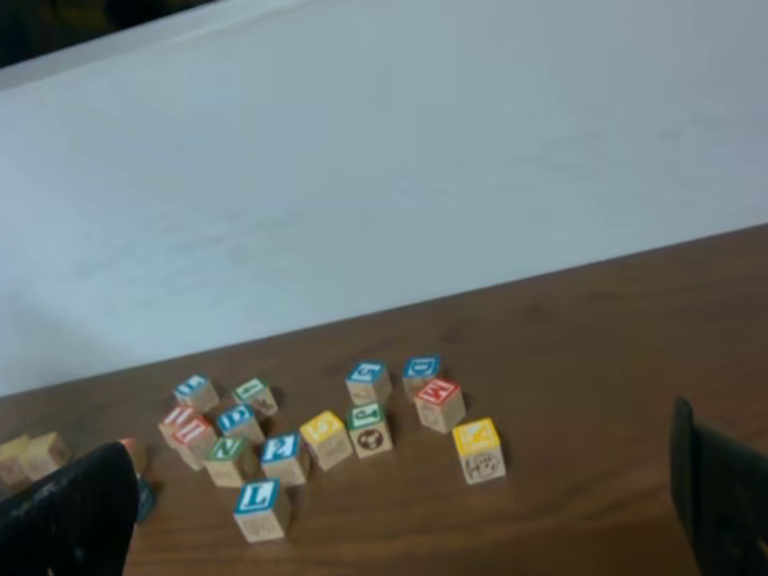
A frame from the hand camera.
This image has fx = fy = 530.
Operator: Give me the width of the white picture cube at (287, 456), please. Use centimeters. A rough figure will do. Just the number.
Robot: 4
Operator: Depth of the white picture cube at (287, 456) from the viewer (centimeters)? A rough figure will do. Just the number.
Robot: 42
